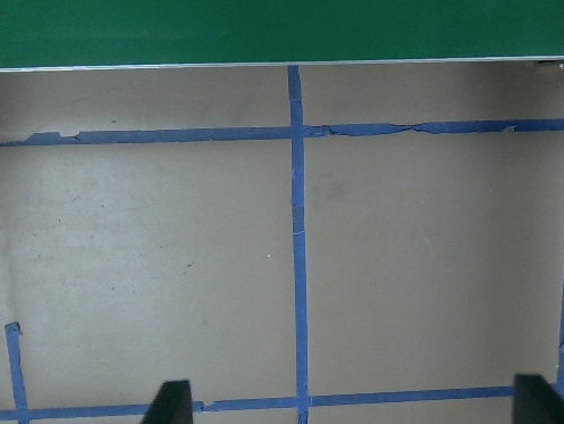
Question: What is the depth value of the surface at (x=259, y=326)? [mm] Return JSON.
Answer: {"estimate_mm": 468}

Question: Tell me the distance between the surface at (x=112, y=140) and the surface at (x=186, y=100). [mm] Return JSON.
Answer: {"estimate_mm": 69}

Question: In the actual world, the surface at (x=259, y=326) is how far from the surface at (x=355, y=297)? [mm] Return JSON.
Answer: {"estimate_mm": 89}

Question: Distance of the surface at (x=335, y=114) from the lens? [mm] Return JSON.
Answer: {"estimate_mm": 432}

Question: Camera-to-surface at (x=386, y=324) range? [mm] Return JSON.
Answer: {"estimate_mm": 468}

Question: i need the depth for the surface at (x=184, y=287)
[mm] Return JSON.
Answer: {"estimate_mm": 461}

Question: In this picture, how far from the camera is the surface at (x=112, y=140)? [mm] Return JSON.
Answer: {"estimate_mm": 437}

